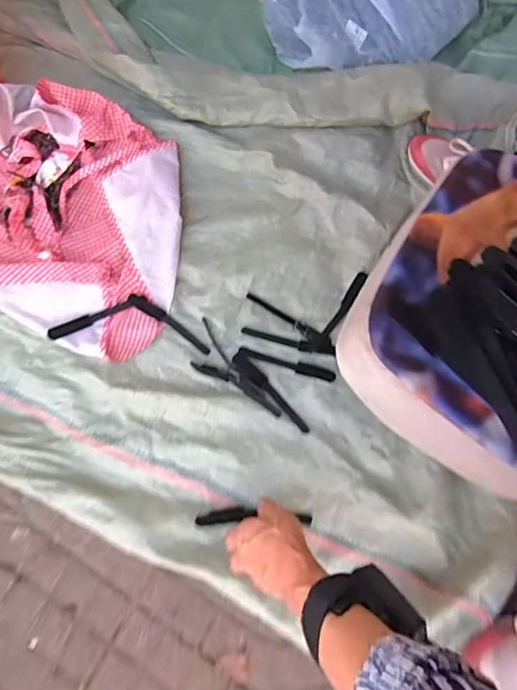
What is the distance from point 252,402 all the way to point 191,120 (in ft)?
1.499

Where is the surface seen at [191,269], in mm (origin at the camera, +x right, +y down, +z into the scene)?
(-95, -120, 673)

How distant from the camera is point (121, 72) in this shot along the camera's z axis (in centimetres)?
68.8

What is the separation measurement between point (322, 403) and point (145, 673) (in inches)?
13.01

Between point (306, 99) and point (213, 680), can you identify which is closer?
point (213, 680)

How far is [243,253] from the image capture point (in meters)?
0.678

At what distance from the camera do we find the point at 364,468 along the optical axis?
612 millimetres

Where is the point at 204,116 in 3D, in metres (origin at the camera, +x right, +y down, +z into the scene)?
(-0.088, -0.383, 0.700)

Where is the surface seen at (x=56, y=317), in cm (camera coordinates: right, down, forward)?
(-27.3, -5.0, 66.2)

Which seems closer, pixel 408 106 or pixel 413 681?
pixel 413 681

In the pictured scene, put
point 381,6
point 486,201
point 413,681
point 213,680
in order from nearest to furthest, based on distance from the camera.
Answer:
point 413,681 < point 486,201 < point 213,680 < point 381,6

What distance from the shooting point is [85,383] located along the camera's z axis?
0.649 meters

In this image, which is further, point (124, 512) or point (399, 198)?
point (399, 198)

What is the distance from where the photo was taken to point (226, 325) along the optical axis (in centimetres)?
65.9

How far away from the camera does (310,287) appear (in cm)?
66.6

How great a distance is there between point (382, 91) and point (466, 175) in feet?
1.163

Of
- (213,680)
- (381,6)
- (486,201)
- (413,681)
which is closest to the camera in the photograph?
(413,681)

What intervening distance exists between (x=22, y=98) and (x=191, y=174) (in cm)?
31.5

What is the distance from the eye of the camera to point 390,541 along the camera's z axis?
1.968 ft

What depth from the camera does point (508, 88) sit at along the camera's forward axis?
25.52 inches

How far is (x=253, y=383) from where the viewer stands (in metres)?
0.641

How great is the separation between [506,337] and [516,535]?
0.316m

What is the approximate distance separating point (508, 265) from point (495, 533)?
358 mm
